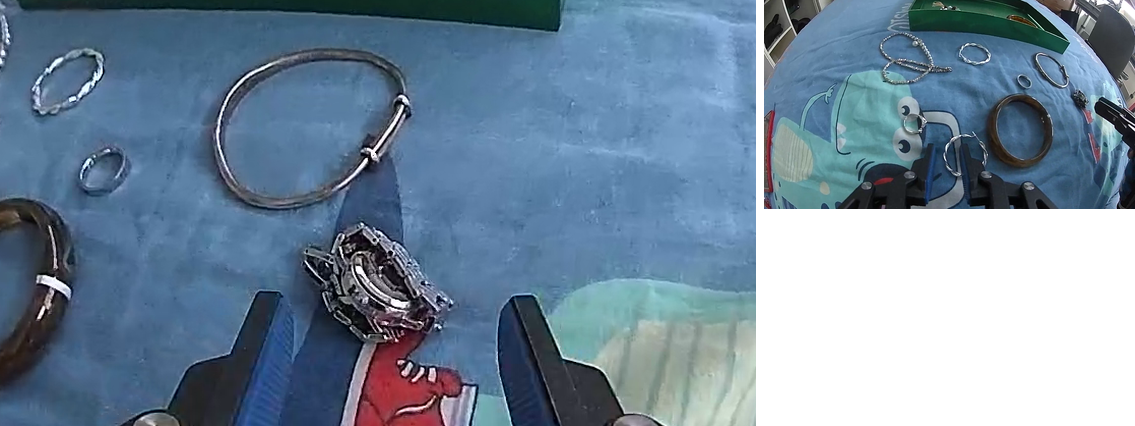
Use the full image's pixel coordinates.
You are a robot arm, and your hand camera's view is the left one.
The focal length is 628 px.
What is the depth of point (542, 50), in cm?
21.7
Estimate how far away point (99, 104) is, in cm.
24.1
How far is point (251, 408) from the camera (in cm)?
7.9
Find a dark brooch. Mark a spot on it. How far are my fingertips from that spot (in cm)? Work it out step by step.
Where the fingertips would meet: at (400, 320), depth ≈ 12.9 cm
Dark brooch: at (377, 283), depth ≈ 15.7 cm
Ahead = object depth - fingertip depth = 15.7 - 12.9 = 2.8 cm
Right of the fingertips ≈ -0.6 cm
Down from the fingertips ≈ -0.2 cm
Straight-line distance = √(ahead² + right² + down²) = √(2.8² + (-0.6)² + (-0.2)²) = 2.9 cm
